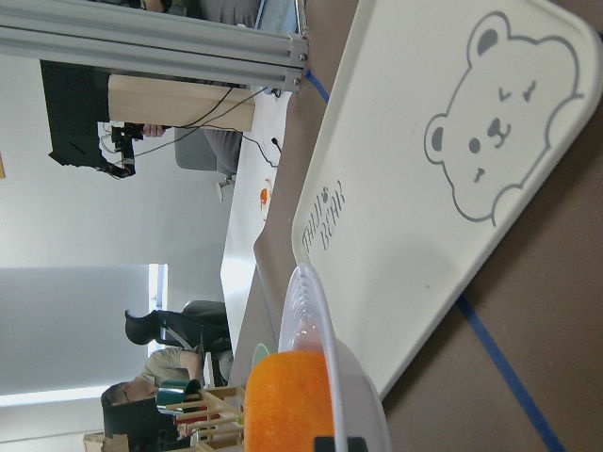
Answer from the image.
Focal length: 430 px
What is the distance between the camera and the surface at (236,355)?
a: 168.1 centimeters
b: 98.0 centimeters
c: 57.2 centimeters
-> b
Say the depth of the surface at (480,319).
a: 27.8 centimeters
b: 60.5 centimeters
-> a
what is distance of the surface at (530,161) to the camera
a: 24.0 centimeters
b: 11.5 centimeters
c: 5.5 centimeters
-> a
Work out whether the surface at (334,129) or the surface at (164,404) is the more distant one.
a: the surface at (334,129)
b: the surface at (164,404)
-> b
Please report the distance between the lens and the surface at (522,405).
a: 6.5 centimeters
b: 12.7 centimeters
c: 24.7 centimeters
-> c
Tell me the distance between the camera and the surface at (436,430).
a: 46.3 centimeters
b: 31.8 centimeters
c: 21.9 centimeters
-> b
